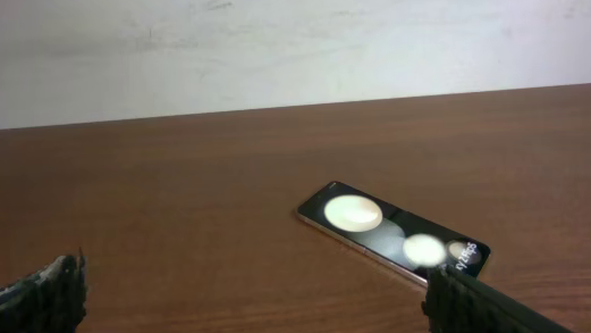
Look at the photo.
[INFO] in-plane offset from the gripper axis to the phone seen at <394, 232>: Right by 12.2 centimeters, down by 14.5 centimeters.
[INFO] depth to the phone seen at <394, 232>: 34.1 centimeters.
